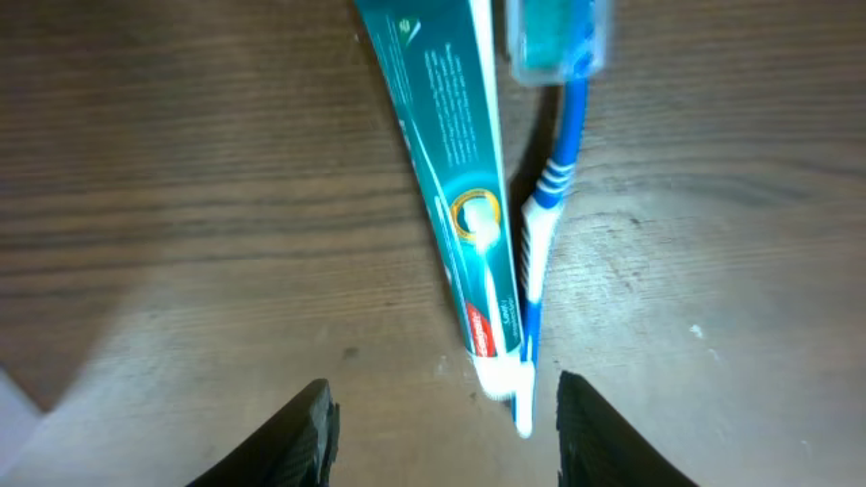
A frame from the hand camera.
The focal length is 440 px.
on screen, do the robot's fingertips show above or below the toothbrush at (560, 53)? below
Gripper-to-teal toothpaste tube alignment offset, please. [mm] right 0; up 72
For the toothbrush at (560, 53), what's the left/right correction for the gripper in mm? right 32
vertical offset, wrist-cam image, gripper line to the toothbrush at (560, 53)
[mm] up 69
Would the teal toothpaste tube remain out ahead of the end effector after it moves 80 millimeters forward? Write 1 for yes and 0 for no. 0
